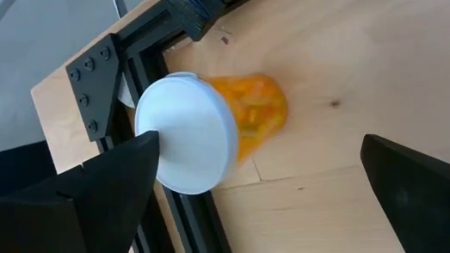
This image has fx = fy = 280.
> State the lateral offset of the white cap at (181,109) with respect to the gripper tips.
Left: 0.031 m
